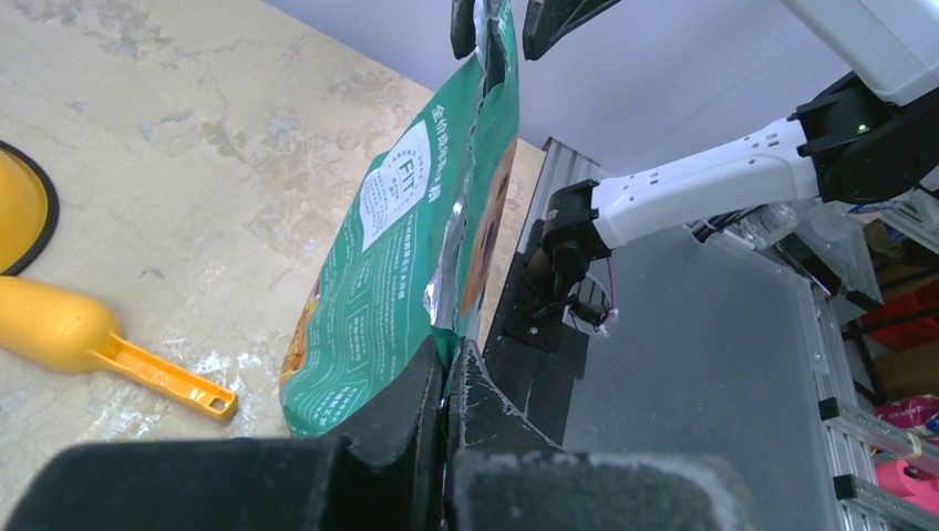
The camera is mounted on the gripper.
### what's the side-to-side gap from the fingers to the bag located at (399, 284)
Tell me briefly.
It comes to 0.8 inches left.

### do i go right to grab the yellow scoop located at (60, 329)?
No.

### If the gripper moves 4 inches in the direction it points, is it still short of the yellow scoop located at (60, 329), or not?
Yes.

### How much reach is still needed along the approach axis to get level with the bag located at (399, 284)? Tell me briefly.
About 1.3 inches.

